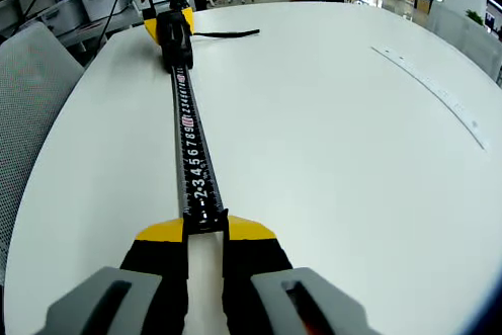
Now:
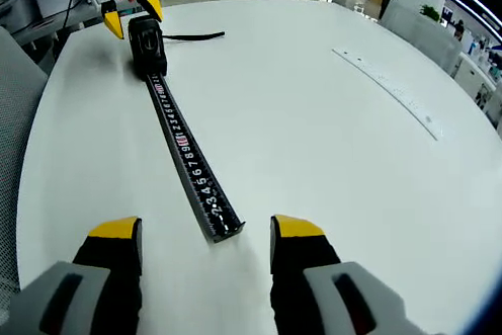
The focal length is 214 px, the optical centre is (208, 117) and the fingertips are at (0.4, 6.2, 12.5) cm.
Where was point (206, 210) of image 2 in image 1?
[189, 191]
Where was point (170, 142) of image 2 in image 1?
[176, 124]
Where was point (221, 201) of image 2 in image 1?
[209, 186]
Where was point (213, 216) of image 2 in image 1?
[193, 198]
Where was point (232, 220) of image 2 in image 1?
[215, 208]
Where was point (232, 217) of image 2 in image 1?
[216, 204]
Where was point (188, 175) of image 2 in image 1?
[183, 155]
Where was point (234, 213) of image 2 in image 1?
[220, 200]
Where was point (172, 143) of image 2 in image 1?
[177, 125]
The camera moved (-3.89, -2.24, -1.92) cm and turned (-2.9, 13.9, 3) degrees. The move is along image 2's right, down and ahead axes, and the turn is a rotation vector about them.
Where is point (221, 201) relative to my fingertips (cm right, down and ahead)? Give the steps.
Same point in image 1: (209, 186)
Lens distortion: small
Without the rotation = (209, 186) rotated by (2.9, -13.9, -3) degrees = (160, 177)
Disparity in x = 160 − 221 = -61 px
Pixels from centre = 160 − 208 = -48 px
Depth = (focal length × move right − pixels from centre × move ahead) ÷ disparity = (214 × (-3.89) − (-48) × (-1.92)) ÷ (-61) = (-832.46 − 92.16) ÷ (-61) = -924.62 ÷ (-61) = 15.2 cm
Right of the camera ≈ 1.0 cm
Down from the camera ≈ 6.3 cm
Offset = (right, down, depth) − fingertips = (1.0, 6.3, 15.2) − (0.4, 6.2, 12.5) = (0.6, 0.1, 2.7) cm
If I closed now, would that point be between the fingertips? no
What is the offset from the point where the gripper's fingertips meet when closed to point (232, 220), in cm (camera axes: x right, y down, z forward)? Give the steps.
Same point in image 1: (215, 208)
Lens distortion: small
Without the rotation = (215, 208) rotated by (2.9, -13.9, -3) degrees = (167, 198)
Disparity in x = 167 − 232 = -65 px
Pixels from centre = 167 − 208 = -41 px
Depth = (focal length × move right − pixels from centre × move ahead) ÷ disparity = (214 × (-3.89) − (-41) × (-1.92)) ÷ (-65) = (-832.46 − 78.72) ÷ (-65) = -911.18 ÷ (-65) = 14.0 cm
Right of the camera ≈ 1.7 cm
Down from the camera ≈ 7.4 cm
Offset = (right, down, depth) − fingertips = (1.7, 7.4, 14.0) − (0.4, 6.2, 12.5) = (1.3, 1.2, 1.5) cm
If I closed now, would that point be between the fingertips? maybe
